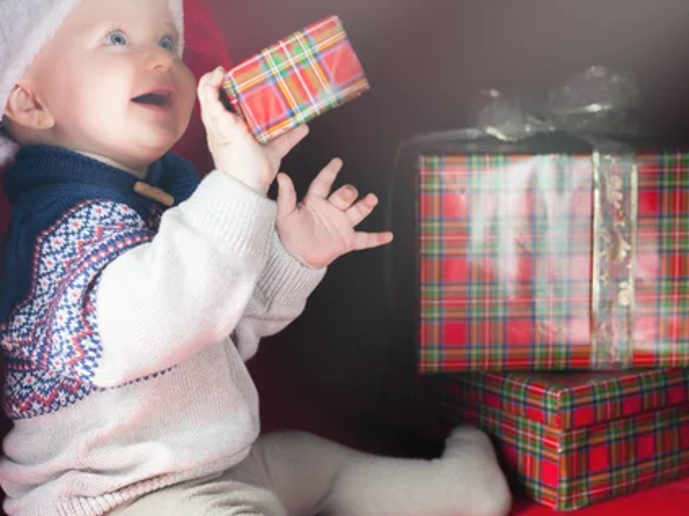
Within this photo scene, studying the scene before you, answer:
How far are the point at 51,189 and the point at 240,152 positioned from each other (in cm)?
19

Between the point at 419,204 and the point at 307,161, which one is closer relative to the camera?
the point at 419,204

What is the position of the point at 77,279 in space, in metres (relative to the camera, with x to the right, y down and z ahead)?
(-0.24, 0.02, 1.02)

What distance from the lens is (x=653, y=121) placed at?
1680 mm

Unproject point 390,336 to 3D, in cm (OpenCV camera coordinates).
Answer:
(7, 11, 160)

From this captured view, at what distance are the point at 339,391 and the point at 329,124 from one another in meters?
0.39

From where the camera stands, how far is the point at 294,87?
1067 mm

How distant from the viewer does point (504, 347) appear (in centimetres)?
134

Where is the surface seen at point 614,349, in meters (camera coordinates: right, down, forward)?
(0.33, 0.11, 1.36)

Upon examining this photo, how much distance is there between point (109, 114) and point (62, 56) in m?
0.07

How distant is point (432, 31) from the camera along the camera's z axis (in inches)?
64.0

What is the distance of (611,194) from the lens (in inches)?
52.2

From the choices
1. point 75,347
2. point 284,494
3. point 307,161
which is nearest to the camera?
point 75,347

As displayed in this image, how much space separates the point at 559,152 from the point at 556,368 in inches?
10.4

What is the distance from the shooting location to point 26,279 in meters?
1.07

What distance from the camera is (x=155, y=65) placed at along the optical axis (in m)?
1.12

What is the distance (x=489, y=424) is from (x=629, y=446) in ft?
0.56

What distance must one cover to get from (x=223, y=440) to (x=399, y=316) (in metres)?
0.51

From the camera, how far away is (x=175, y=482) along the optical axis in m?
1.08

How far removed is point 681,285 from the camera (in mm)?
1350

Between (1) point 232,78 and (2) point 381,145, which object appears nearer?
(1) point 232,78

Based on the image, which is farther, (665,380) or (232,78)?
(665,380)

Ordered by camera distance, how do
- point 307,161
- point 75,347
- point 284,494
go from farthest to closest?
point 307,161 > point 284,494 > point 75,347
